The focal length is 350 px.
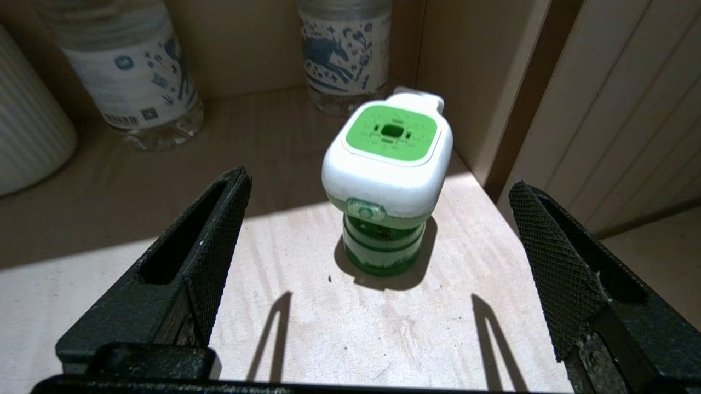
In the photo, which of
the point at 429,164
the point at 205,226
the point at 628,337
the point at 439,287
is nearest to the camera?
the point at 628,337

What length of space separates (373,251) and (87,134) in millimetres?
260

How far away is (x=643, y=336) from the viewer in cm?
6.7

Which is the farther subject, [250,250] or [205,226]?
[250,250]

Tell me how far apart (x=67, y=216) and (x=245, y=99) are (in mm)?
159

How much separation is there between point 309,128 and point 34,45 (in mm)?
202

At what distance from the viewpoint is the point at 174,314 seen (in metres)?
0.068

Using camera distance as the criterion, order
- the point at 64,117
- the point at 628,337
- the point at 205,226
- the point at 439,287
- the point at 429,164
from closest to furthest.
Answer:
the point at 628,337
the point at 205,226
the point at 429,164
the point at 439,287
the point at 64,117

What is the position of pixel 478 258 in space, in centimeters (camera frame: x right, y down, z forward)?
(6.9, 3.2, 19.1)

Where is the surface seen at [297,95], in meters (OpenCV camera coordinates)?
(-0.048, -0.092, 0.312)

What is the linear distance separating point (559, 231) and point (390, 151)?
0.220 ft

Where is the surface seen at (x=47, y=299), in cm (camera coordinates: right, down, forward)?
(-15.5, 5.1, 17.8)

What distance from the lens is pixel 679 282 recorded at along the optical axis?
100.7 centimetres

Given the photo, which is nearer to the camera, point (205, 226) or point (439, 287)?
point (205, 226)

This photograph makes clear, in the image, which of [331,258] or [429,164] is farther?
[331,258]

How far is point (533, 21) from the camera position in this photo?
0.528 ft

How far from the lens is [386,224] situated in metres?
0.142

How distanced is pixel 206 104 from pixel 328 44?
0.429ft

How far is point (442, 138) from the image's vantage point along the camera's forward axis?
0.481 feet

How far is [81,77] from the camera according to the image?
222 mm

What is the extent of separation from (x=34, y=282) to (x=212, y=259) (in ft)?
0.552

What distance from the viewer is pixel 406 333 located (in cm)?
16.4

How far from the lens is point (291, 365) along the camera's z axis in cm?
15.4
